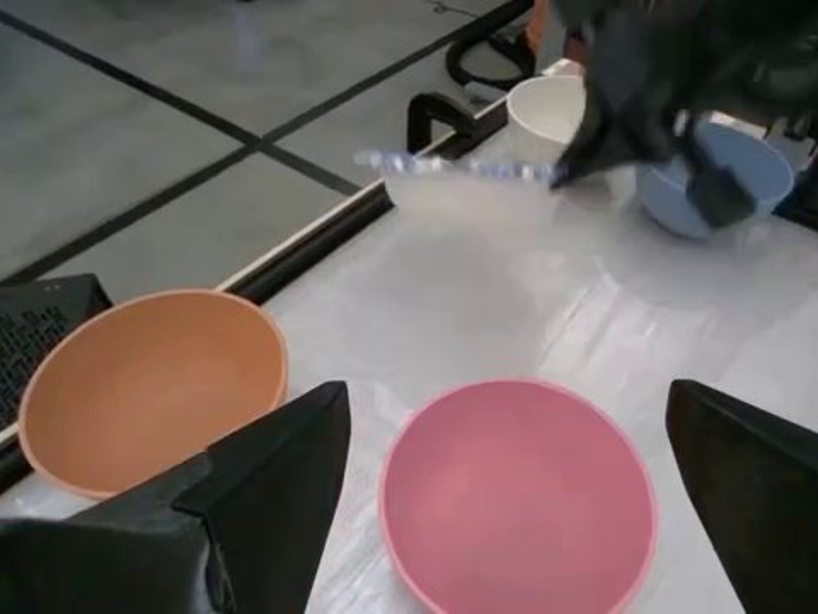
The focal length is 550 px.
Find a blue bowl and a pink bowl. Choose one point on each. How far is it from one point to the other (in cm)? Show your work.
Blue bowl: pixel (762, 169), depth ≈ 55.9 cm
Pink bowl: pixel (518, 521), depth ≈ 34.3 cm
Gap across the image ≈ 38.7 cm
Depth gap = 55.9 − 34.3 = 21.6 cm
Straight-line distance = √(gap across the image² + depth gap²) = √(38.7² + 21.6²) = 44.3 cm
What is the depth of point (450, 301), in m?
0.492
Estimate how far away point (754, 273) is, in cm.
54.6
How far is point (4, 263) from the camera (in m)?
1.417
